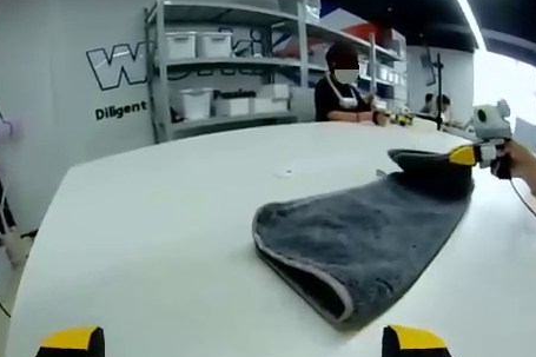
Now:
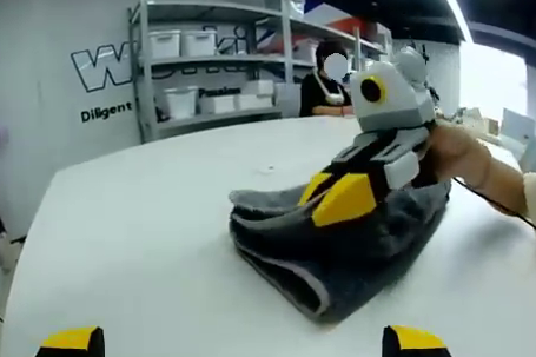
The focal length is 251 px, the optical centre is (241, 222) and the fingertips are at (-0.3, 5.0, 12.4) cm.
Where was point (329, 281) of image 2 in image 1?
[352, 286]
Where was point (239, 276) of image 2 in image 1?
[259, 280]
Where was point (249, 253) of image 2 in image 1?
[271, 258]
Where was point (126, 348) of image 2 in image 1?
[131, 346]
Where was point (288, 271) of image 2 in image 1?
[311, 276]
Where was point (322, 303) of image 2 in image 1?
[346, 309]
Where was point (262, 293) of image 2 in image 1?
[282, 298]
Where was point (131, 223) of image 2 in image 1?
[146, 222]
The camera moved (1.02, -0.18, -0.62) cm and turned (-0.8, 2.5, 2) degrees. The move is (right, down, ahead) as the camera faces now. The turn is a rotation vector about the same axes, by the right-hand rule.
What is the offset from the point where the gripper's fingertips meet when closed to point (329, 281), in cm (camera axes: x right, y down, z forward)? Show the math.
In image 1: (352, 286)
Lens distortion: too large to triangulate
Depth by eye: about 18.3 cm
Right of the camera: about 6.8 cm
Down from the camera: about 4.6 cm
Offset = (right, down, depth) - fingertips = (6.8, 4.6, 18.3) - (-0.3, 5.0, 12.4) = (7.1, -0.4, 5.9) cm
Is that point where the fingertips would close? no
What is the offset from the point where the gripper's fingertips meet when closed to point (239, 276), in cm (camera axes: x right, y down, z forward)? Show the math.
In image 1: (259, 280)
Lens distortion: small
Without the rotation = (259, 280) rotated by (0.8, -2.5, -2) degrees = (250, 276)
Disparity in x = 250 - 239 = 11 px
Pixels from centre = 250 - 241 = 9 px
Depth = (focal length * move right - pixels from centre * move ahead) / disparity = (251 * 1.02 - 9 * (-0.62)) / 11 = (256.02 - (-5.58)) / 11 = 261.6 / 11 = 23.8 cm
Right of the camera = (x - centre x) * depth / focal length = (239 - 241) * 23.8 / 251 = -0.2 cm
Down from the camera = (y - centre y) * depth / focal length = (276 - 222) * 23.8 / 251 = 5.1 cm
Offset = (right, down, depth) - fingertips = (-0.2, 5.1, 23.8) - (-0.3, 5.0, 12.4) = (0.1, 0.1, 11.4) cm
Is that point where the fingertips would close? no
